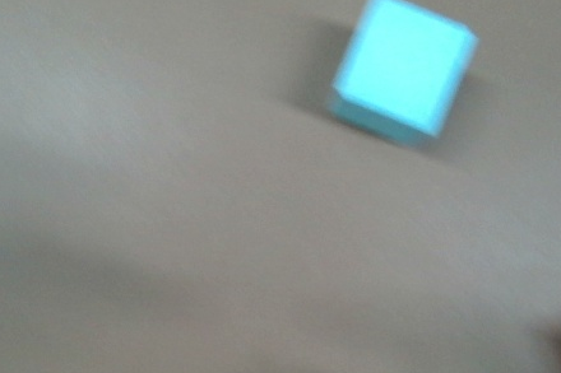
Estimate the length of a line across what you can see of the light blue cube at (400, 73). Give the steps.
Real size ≈ 7.7 cm
Edge pixels: (376, 132), (427, 10)
Size in the image = √((427 - 376)² + (132 - 10)²) = 132 px
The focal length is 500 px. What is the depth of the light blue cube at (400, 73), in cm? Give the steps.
Distance = focal length × real size / size in the image = 500 × 7.7 / 132 = 29.2 cm
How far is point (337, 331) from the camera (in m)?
0.345
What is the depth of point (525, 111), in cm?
33.4
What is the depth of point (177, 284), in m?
0.349
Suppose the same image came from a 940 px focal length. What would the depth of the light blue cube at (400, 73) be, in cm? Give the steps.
Distance = focal length × real size / size in the image = 940 × 7.7 / 132 = 54.8 cm
